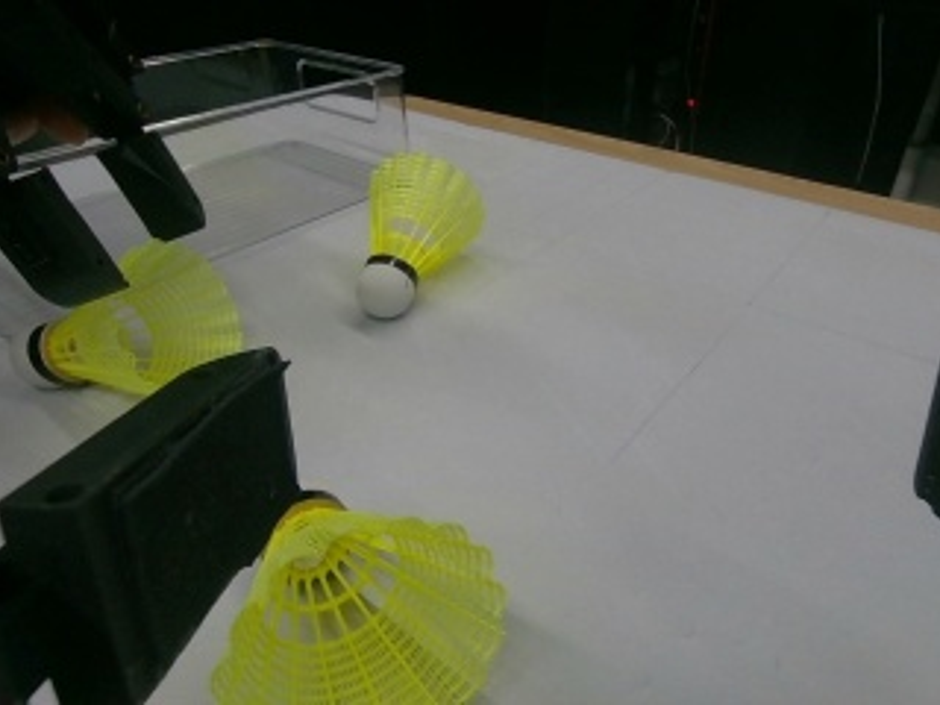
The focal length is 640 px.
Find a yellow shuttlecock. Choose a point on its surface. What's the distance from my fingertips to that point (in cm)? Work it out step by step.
Where the fingertips would meet: at (601, 401), depth ≈ 11.2 cm
Yellow shuttlecock: at (157, 330), depth ≈ 24.5 cm
Ahead = object depth - fingertip depth = 24.5 - 11.2 = 13.3 cm
Right of the fingertips ≈ -16.1 cm
Down from the fingertips ≈ -1.8 cm
Straight-line distance = √(ahead² + right² + down²) = √(13.3² + (-16.1)² + (-1.8)²) = 21.0 cm
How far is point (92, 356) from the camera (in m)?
0.24
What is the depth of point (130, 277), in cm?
23.9
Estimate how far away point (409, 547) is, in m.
0.17
